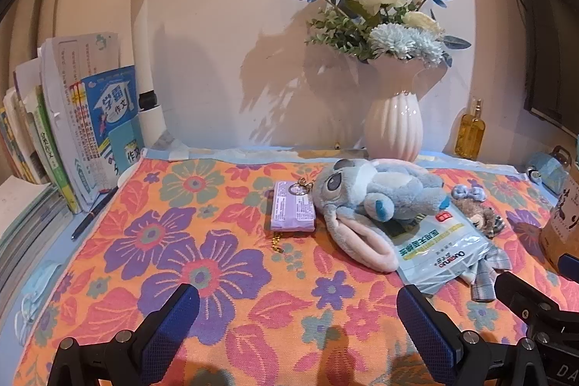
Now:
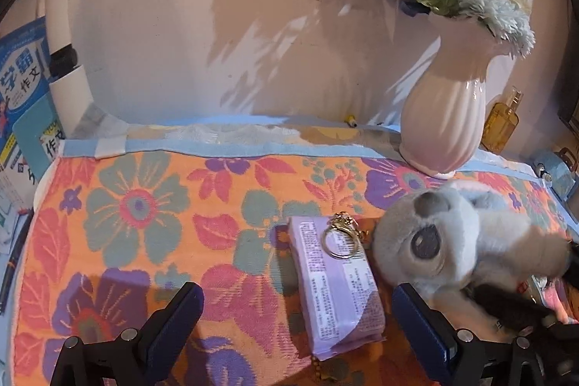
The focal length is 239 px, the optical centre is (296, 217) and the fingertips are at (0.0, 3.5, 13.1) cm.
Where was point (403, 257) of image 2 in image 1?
[323, 190]
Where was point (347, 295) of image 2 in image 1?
[294, 205]
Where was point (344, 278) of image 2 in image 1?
[295, 200]
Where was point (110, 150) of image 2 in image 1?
[178, 157]
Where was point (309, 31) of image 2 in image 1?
[301, 87]
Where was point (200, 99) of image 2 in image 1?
[236, 135]
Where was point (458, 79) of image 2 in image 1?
[387, 97]
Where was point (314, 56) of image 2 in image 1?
[307, 104]
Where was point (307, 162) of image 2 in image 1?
[296, 165]
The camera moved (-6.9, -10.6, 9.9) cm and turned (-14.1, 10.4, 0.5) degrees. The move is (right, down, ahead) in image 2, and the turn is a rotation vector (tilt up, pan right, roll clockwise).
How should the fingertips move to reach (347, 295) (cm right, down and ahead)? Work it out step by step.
In image 1: (294, 205)
Lens distortion: small
With the camera's turn undone = (294, 205) rotated by (14.1, -10.4, -0.5) degrees = (248, 143)
Shift in y = 143 - 295 = -152 px
Pixels from centre = 143 - 217 = -74 px
Depth = (focal length * move down - pixels from centre * move ahead) / shift = (239 * (-10.6) - (-74) * 9.9) / (-152) = (-2533.4 - (-732.6)) / (-152) = -1800.8 / (-152) = 11.8 cm
Right of the camera: about 2.7 cm
Down from the camera: about 4.1 cm
From the fingertips = (right, down, depth) - fingertips = (2.7, 4.1, 11.8) - (0.0, 3.5, 13.1) = (2.7, 0.6, -1.3) cm
Is that point where the fingertips would close? maybe
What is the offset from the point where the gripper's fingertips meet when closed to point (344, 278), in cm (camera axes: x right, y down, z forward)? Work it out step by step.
In image 1: (295, 200)
Lens distortion: small
With the camera's turn undone = (295, 200) rotated by (14.1, -10.4, -0.5) degrees = (249, 138)
Shift in y = 138 - 278 = -140 px
Pixels from centre = 138 - 217 = -79 px
Depth = (focal length * move down - pixels from centre * move ahead) / shift = (239 * (-10.6) - (-79) * 9.9) / (-140) = (-2533.4 - (-782.1)) / (-140) = -1751.3 / (-140) = 12.5 cm
Right of the camera: about 2.7 cm
Down from the camera: about 3.3 cm
From the fingertips = (right, down, depth) - fingertips = (2.7, 3.3, 12.5) - (0.0, 3.5, 13.1) = (2.7, -0.2, -0.6) cm
Is that point where the fingertips would close? maybe
